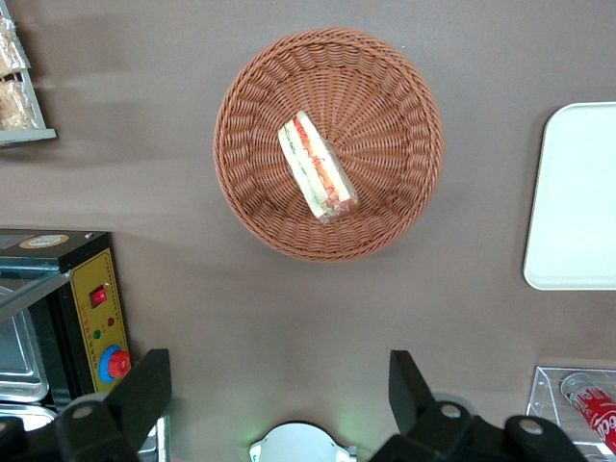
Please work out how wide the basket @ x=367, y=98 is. I'd estimate 11.4 inches.
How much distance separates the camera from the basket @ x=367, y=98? Maybe 19.3 inches.
